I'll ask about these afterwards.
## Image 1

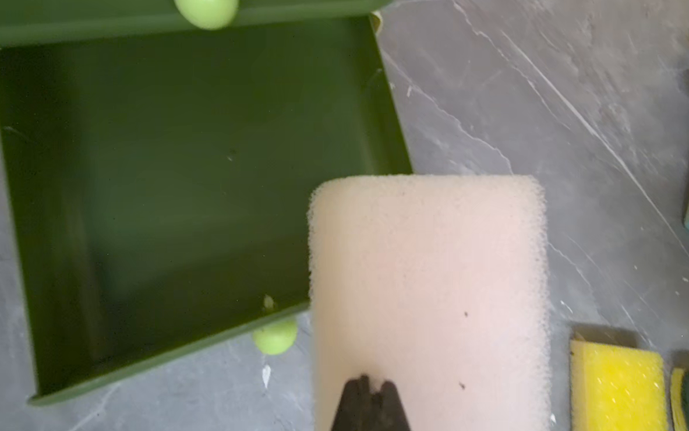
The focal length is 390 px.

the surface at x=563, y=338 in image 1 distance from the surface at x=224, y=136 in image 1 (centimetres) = 28.6
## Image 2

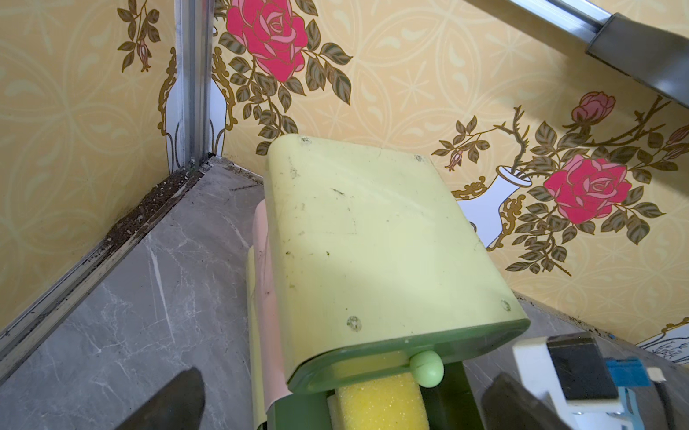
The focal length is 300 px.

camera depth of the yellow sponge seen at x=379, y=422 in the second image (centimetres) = 24.2
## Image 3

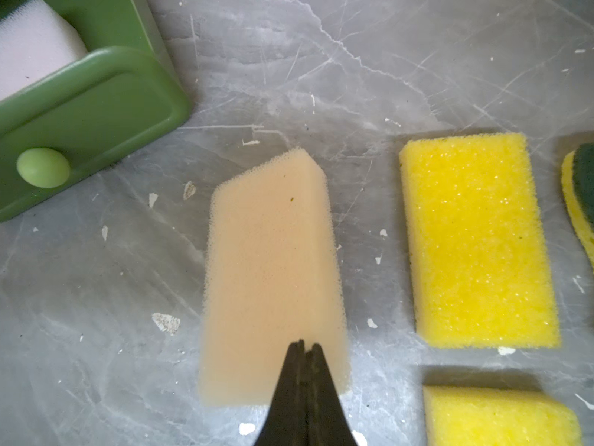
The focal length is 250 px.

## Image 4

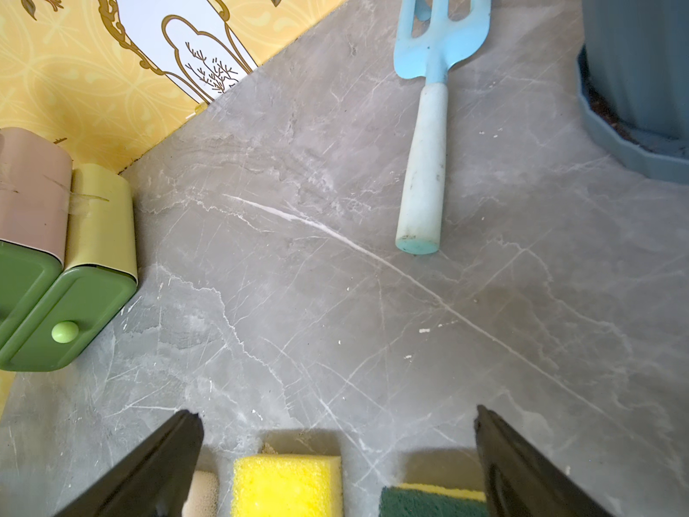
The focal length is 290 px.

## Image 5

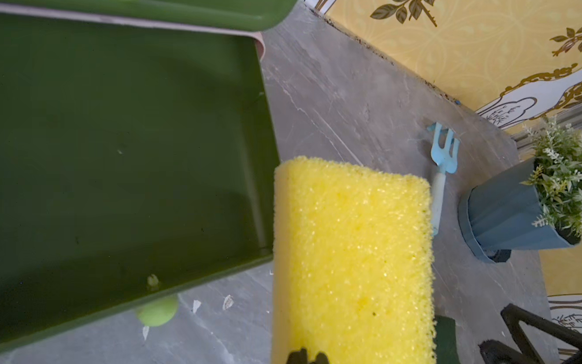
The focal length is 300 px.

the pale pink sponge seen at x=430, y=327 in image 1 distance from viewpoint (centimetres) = 9.8
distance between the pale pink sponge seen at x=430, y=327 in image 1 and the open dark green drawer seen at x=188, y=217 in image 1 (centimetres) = 18.4
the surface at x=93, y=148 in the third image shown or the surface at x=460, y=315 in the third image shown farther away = surface at x=93, y=148 in the third image shown
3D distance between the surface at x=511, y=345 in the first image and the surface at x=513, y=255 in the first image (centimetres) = 2.2
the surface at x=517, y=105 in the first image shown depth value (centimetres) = 32.2
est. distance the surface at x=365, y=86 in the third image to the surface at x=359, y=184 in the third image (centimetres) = 7.1
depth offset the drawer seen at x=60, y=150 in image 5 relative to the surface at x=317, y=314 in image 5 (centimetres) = 8.5
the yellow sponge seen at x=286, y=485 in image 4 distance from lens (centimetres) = 16.8
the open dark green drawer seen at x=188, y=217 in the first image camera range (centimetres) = 24.0
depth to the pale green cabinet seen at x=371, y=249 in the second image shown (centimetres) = 22.0
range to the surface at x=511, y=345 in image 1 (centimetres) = 10.3
